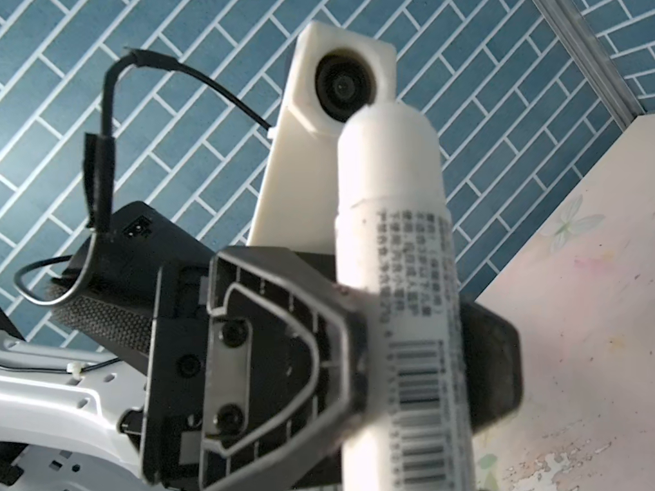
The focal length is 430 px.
[INFO] point (x=254, y=324) distance from lens: 12.7 cm
[INFO] more distant of the tube @ (x=402, y=276) / point (x=51, y=174): point (x=51, y=174)
[INFO] distance camera to point (x=521, y=105): 69.4 cm
